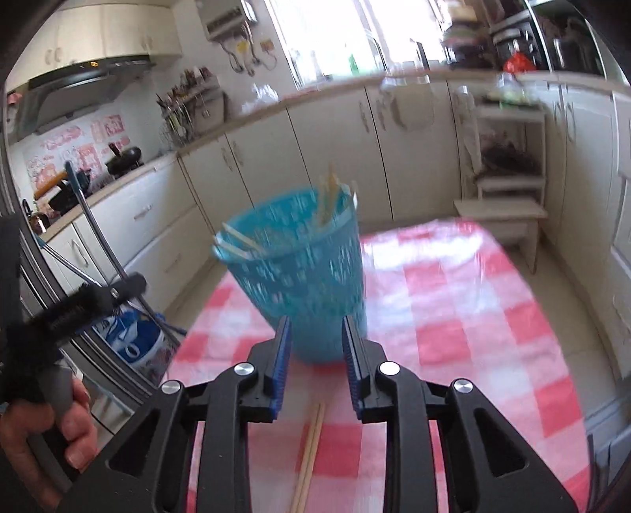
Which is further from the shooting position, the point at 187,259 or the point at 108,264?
the point at 187,259

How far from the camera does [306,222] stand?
0.28 meters

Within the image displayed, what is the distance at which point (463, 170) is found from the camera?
0.92 m

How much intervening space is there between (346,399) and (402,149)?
1050 mm

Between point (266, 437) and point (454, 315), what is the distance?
247mm

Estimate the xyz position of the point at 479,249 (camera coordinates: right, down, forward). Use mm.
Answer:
(250, -22, 314)

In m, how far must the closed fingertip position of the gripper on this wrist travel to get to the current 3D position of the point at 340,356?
0.14

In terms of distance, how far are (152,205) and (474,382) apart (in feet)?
4.63

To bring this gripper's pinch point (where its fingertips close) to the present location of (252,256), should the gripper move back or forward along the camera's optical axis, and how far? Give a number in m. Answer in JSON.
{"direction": "forward", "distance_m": 0.037}

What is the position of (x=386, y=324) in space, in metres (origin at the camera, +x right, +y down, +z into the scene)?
(0.082, 0.072, 0.276)

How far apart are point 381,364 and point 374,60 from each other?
1720 millimetres

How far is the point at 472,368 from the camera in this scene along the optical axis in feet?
0.62

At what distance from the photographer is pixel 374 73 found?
1.16 m

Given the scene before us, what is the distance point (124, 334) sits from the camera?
526 mm

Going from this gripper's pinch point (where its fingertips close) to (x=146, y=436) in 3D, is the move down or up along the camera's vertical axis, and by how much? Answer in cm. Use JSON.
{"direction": "down", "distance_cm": 1.6}

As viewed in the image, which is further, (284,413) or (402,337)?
(402,337)

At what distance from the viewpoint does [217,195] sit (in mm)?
1328

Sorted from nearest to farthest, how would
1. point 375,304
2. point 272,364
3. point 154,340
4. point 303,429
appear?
point 272,364
point 303,429
point 375,304
point 154,340

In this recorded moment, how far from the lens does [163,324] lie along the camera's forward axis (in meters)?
0.56

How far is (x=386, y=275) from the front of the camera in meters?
0.34

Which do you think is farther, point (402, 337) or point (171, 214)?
point (171, 214)

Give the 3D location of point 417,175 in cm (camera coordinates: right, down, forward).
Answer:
(46.9, -41.6, 101.2)

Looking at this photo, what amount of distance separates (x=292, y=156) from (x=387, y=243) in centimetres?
88.9

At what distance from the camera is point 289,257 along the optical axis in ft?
0.53

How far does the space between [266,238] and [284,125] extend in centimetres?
97.9

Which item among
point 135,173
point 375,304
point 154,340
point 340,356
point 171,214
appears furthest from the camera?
point 171,214

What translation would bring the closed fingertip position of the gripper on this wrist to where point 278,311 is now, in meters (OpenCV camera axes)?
(-0.033, 0.003, 0.069)
